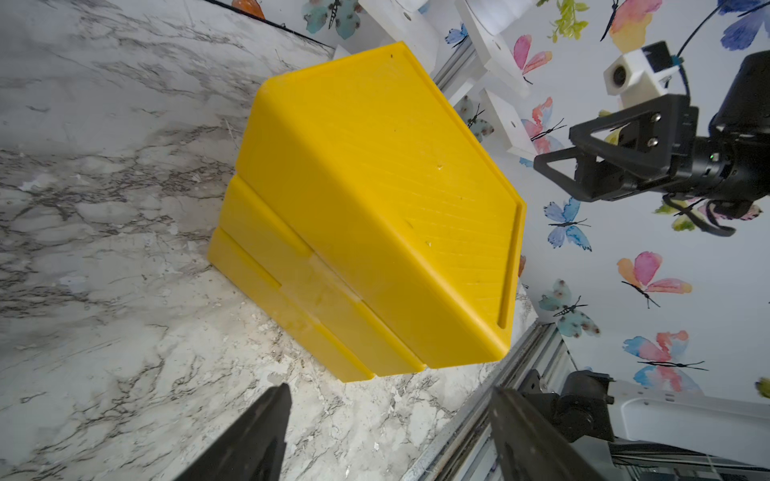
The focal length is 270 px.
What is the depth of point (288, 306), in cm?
26.3
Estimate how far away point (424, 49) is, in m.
0.472
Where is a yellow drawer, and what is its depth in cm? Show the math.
Pixel: (231, 259)
Edge pixels: (211, 240), (358, 380)
Size in pixels = √((358 - 211)² + (380 - 240)²) = 203 px
Actual size ≈ 20.1 cm
Distance = focal length · actual size / size in pixels = 270 · 20.1 / 203 = 26.7 cm
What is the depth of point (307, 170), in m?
0.152
